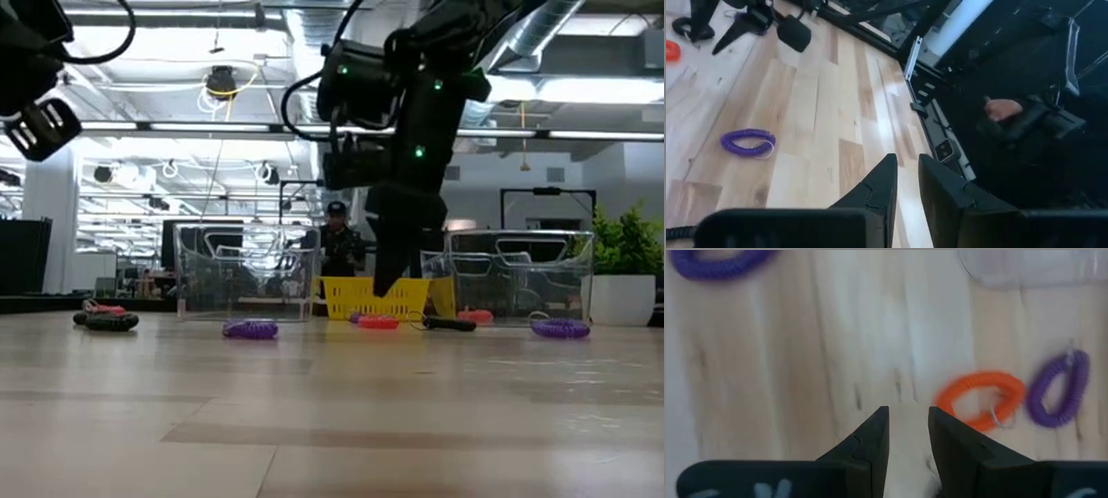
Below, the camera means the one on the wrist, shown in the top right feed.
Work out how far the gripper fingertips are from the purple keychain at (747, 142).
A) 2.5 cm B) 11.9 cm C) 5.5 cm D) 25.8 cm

D

